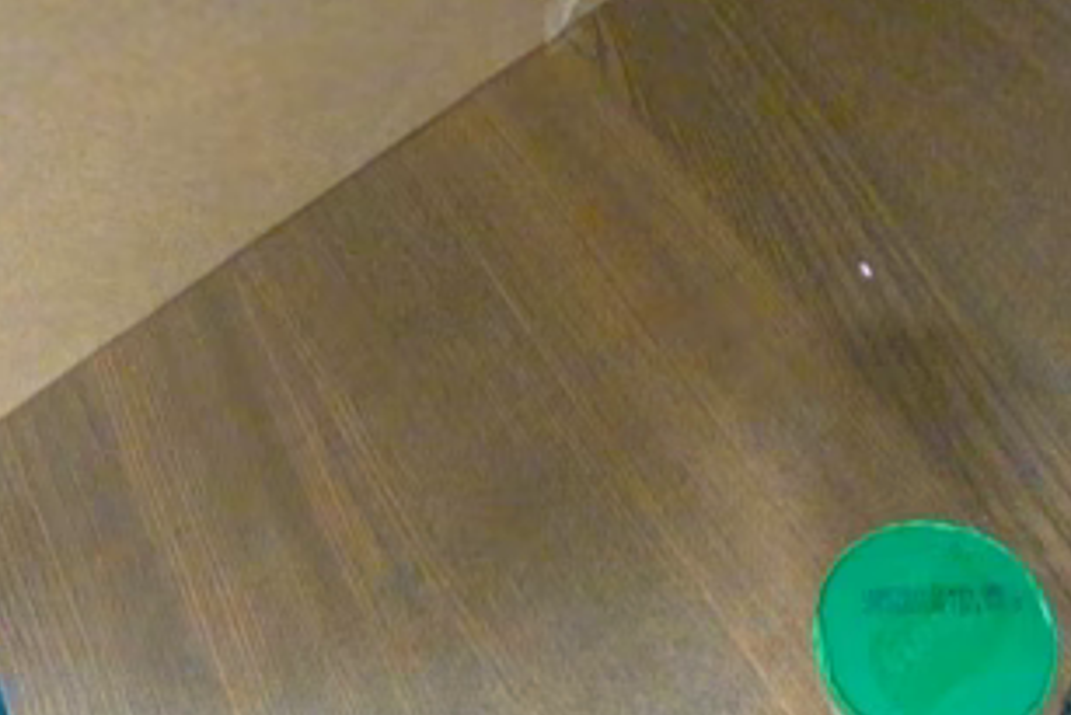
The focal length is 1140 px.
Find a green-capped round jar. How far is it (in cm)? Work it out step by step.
Location: (929, 626)
Endpoints: (831, 703), (1035, 581)
Apparent size = √((1035 − 831)² + (703 − 581)²) = 238 px
Real size ≈ 6.8 cm
Depth = focal length × real size / apparent size = 1140 × 6.8 / 238 = 32.6 cm
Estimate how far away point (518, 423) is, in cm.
48.3
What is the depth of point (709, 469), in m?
0.451
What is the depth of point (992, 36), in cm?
49.4
